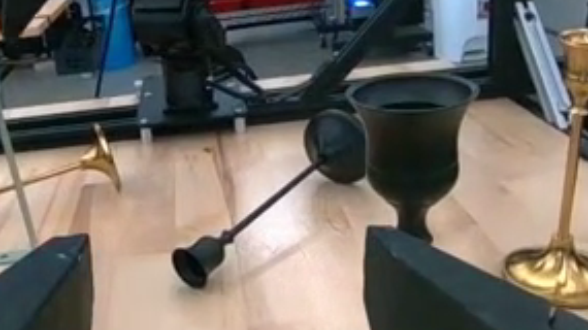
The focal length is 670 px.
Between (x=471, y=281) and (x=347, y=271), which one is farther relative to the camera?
(x=347, y=271)

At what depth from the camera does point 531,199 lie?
0.570 meters

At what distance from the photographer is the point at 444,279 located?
90 millimetres

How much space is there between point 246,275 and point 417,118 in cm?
32.5

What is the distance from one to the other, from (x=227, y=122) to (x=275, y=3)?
3746mm

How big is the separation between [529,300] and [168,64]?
2.251 feet

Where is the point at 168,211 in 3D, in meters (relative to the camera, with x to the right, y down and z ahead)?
(-0.110, 0.040, 0.574)

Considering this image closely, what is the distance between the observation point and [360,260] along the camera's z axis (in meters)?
0.491

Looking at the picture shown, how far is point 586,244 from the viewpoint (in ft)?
1.651

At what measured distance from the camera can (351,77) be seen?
0.824 meters

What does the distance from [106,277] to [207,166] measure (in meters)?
0.209

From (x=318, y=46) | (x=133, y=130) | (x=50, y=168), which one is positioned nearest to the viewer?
(x=50, y=168)

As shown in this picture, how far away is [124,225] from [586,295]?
336 mm

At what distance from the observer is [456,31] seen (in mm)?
3636

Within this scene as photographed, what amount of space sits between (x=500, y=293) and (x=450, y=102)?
0.094m

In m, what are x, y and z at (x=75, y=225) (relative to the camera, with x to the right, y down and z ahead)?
(-0.188, 0.053, 0.555)

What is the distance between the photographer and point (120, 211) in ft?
1.893

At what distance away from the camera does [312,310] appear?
43.7 centimetres

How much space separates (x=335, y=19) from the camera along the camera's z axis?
438.3cm

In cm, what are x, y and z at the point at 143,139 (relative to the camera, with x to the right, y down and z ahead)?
(-16.9, -2.9, 73.2)

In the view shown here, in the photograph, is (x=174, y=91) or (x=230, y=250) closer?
(x=230, y=250)

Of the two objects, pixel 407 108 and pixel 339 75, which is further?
pixel 339 75

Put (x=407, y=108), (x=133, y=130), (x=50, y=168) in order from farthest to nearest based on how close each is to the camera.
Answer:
(x=133, y=130), (x=50, y=168), (x=407, y=108)
